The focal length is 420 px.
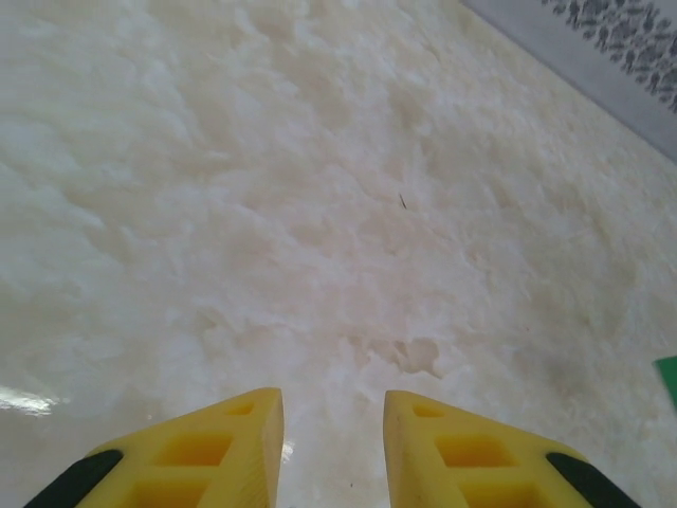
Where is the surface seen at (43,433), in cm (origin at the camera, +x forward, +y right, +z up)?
(18.2, -12.7, -7.8)

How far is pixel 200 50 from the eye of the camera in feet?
0.935

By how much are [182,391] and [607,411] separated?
0.375m

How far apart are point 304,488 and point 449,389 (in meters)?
0.125

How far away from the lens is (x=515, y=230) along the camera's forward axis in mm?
395

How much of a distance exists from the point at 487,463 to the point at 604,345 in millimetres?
416

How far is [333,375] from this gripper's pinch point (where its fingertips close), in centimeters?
16.8

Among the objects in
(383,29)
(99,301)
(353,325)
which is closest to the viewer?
(99,301)

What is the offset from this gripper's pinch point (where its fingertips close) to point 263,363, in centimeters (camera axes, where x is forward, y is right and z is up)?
(14.5, -4.0, -2.6)

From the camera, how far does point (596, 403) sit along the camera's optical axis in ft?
1.219

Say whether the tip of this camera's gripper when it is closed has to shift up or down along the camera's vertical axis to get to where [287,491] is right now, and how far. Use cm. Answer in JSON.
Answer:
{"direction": "down", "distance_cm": 9.2}

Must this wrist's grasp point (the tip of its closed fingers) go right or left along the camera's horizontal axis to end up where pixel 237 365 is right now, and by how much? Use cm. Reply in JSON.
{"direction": "left", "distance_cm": 5.3}

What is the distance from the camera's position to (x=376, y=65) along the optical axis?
37.3 centimetres

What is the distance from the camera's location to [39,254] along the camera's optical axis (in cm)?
20.2

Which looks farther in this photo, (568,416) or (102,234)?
(568,416)

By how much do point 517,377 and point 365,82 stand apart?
0.910ft

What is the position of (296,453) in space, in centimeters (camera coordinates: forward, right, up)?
(23.2, -2.0, -10.9)

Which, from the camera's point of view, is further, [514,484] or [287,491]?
[287,491]

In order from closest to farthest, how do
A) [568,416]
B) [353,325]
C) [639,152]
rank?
[353,325]
[568,416]
[639,152]

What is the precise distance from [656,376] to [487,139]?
0.307 meters

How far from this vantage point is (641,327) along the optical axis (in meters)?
0.451

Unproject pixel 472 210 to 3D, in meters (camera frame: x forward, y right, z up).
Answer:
(0.372, 0.126, 0.043)

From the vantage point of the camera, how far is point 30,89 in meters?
0.224

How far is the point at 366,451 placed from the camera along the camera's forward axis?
25.2cm

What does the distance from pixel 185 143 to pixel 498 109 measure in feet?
1.136

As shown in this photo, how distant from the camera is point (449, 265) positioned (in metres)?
0.336

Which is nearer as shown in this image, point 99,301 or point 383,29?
point 99,301
